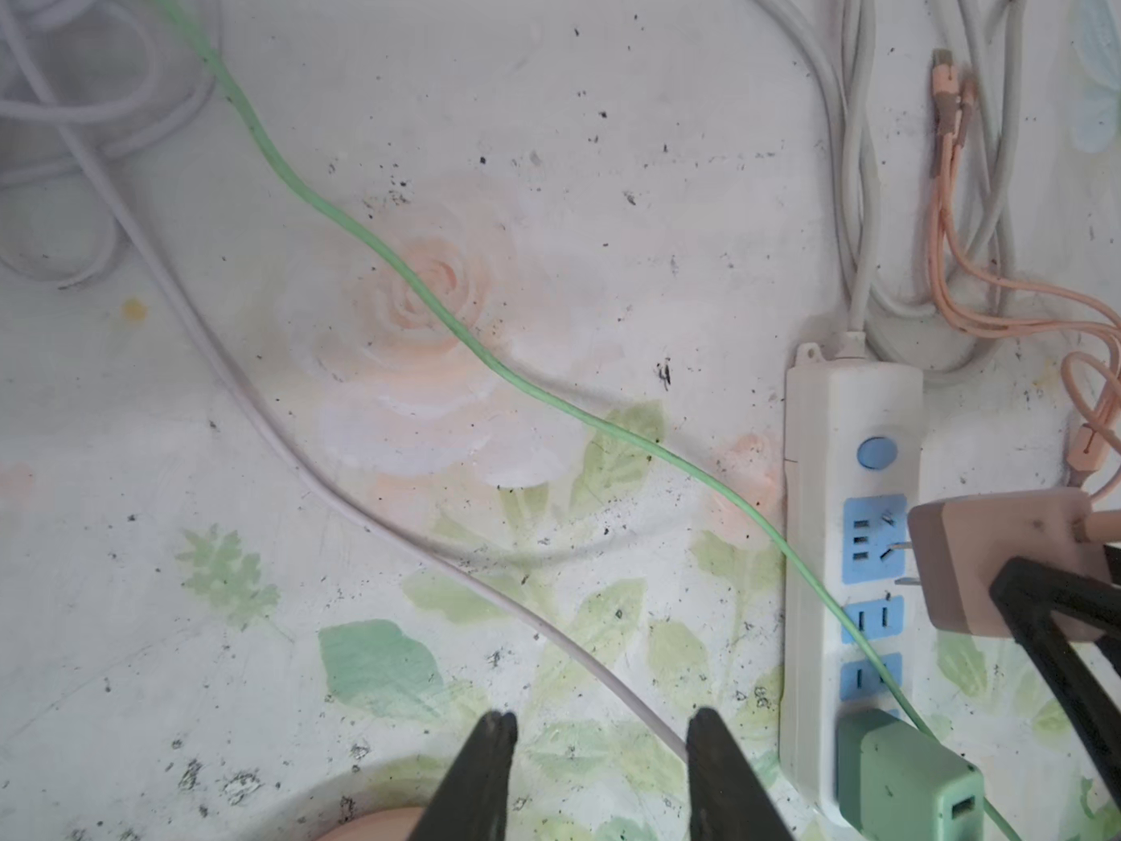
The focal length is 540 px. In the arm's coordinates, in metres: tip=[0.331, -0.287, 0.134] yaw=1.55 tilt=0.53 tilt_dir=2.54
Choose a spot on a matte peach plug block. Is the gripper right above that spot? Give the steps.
Matte peach plug block: pixel (1001, 550)
Going straight down, the gripper lands at: (499, 570)
Error right in the image ≈ 0.142 m
Error up in the image ≈ 0.015 m
Image right, in the arm's axes = (cos(yaw), sin(yaw)) = (cos(1.55), sin(1.55)) = (0.021, 1.000)
Image up, in the arm's axes = (-sin(yaw), cos(yaw)) = (-1.000, 0.021)
Move = error right · image right + error up · image up = 0.142 · (0.021, 1.000) + 0.015 · (-1.000, 0.021) = (-0.012, 0.142) m
Target = tip + move = (0.331, -0.287) + (-0.012, 0.142) = (0.319, -0.145) m
Distance to move = √((-0.012)² + 0.142²) = 0.143 m
Lined up (within 0.02 m)? 0.143 ≥ 0.02, so no
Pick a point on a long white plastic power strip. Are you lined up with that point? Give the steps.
Long white plastic power strip: pixel (851, 407)
Going straight down, the gripper lands at: (499, 570)
Error right in the image ≈ 0.137 m
Error up in the image ≈ 0.058 m
Image right, in the arm's axes = (cos(yaw), sin(yaw)) = (cos(1.55), sin(1.55)) = (0.021, 1.000)
Image up, in the arm's axes = (-sin(yaw), cos(yaw)) = (-1.000, 0.021)
Move = error right · image right + error up · image up = 0.137 · (0.021, 1.000) + 0.058 · (-1.000, 0.021) = (-0.055, 0.138) m
Target = tip + move = (0.331, -0.287) + (-0.055, 0.138) = (0.276, -0.149) m
Distance to move = √((-0.055)² + 0.138²) = 0.149 m
Lined up (within 0.02 m)? 0.149 ≥ 0.02, so no
